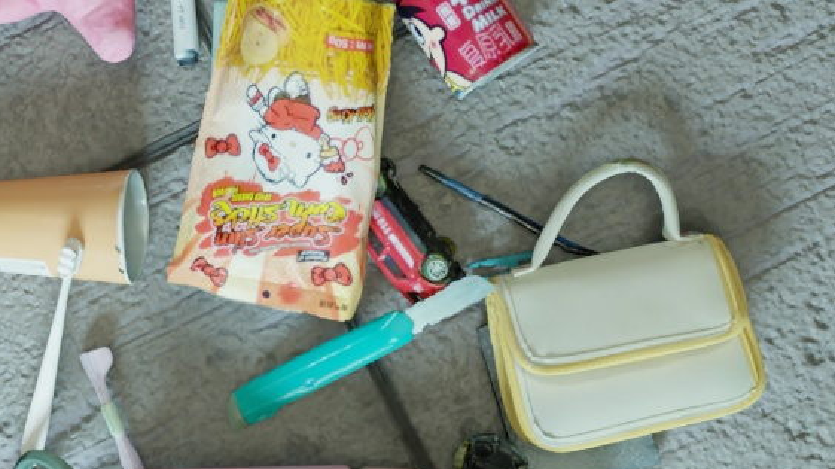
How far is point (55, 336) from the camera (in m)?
0.90
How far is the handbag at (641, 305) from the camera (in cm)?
89.5
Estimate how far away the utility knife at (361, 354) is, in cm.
91.5
